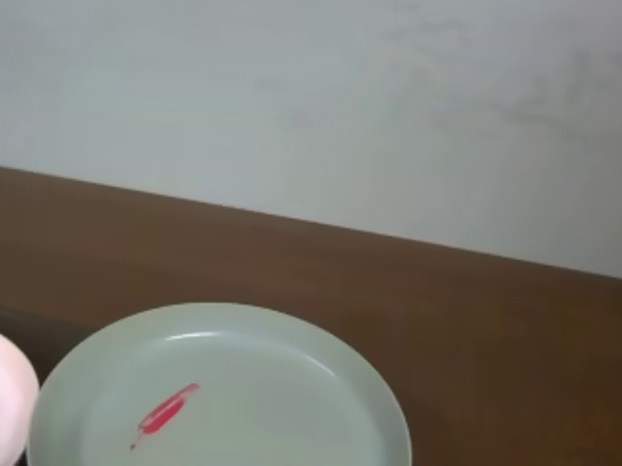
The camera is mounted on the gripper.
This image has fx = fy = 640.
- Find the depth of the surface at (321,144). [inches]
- 24.0 inches
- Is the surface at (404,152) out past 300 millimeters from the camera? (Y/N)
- Y
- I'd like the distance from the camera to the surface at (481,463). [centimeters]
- 36.4 centimeters
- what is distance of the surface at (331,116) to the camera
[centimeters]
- 59.8 centimeters
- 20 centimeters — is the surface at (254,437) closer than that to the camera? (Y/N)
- N
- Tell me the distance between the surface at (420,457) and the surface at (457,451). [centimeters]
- 2.5 centimeters
